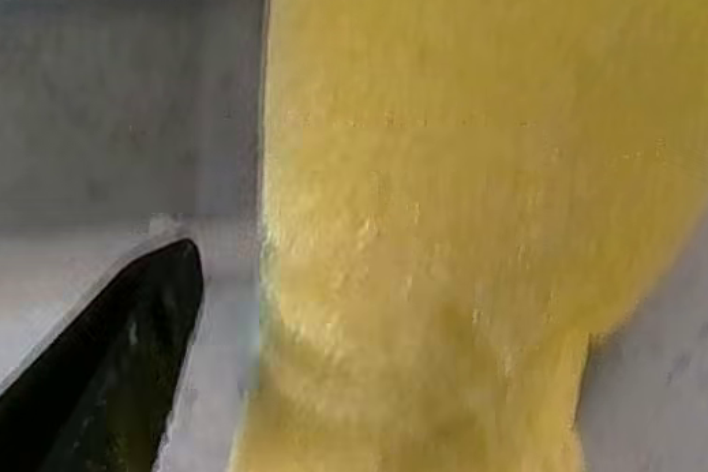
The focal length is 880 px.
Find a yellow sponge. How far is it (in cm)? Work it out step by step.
Location: (468, 202)
Endpoints: (262, 172), (705, 209)
Span in the image = √((705 - 262)² + (209 - 172)²) = 445 px
Real span ≈ 5.7 cm
Distance = focal length × real span / span in the image = 880 × 5.7 / 445 = 11.3 cm
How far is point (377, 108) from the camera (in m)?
0.10
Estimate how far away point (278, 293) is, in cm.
11.1
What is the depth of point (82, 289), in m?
0.13
